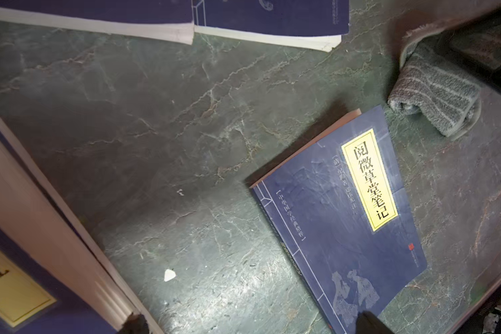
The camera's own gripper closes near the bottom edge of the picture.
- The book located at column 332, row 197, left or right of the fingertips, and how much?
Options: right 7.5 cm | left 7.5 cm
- right 7.5 cm
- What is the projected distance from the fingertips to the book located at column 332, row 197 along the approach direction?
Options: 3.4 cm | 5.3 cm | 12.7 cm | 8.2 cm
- 12.7 cm
